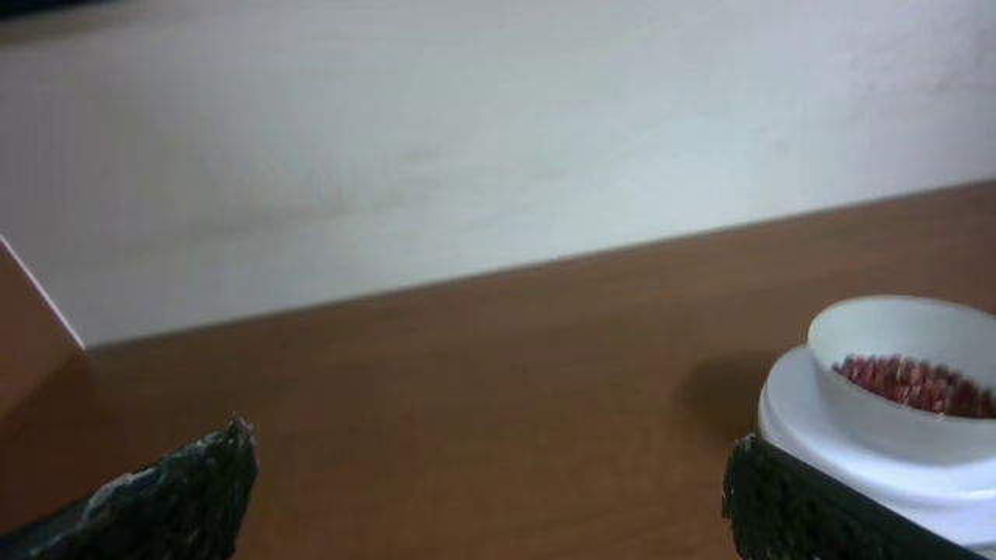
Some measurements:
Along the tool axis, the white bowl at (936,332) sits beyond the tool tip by 21.8 centimeters.
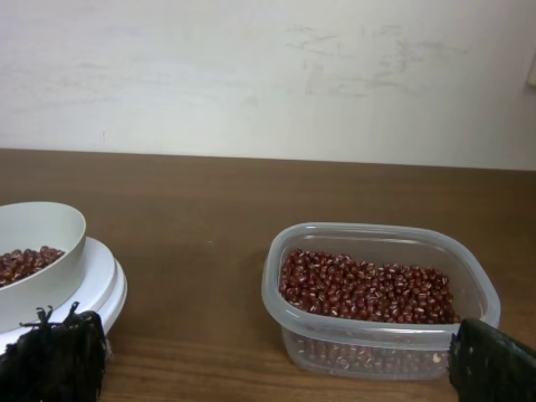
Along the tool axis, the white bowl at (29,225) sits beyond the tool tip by 21.0 centimeters.
